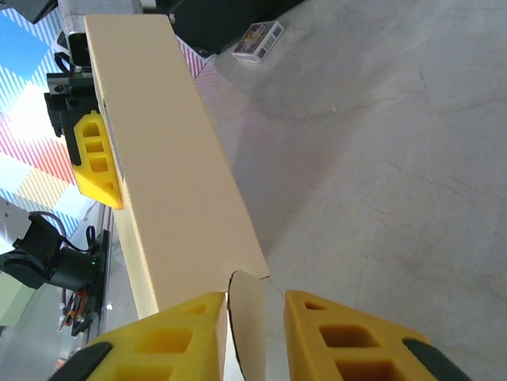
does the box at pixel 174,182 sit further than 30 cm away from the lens No
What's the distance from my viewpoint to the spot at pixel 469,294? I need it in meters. Approximately 0.147 m
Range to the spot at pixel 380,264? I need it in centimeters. Approximately 18.6 cm
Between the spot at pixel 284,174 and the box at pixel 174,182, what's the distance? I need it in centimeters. Approximately 18.5 cm
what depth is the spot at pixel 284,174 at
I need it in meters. Approximately 0.294 m
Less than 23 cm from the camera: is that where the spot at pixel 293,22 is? No
